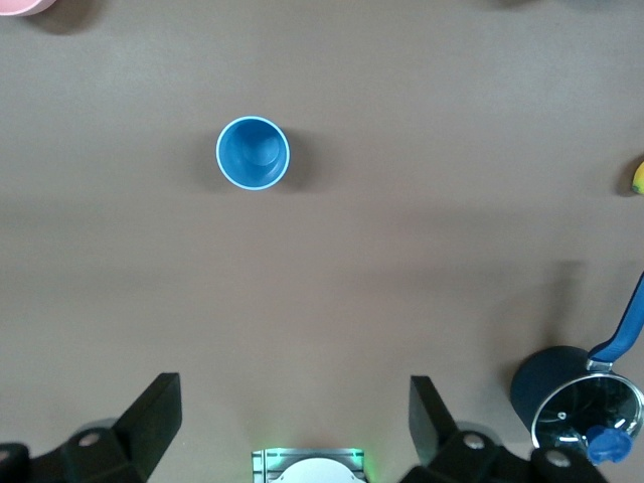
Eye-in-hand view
Advance the TCP 10 in along its approach direction: would it remain short of the blue cup near (254, 151)?
[A] No
[B] Yes
Answer: [B] Yes
Relative to the hand, does the blue cup near (254, 151) fall on the left or right?
[A] left
[B] right
Answer: [A] left
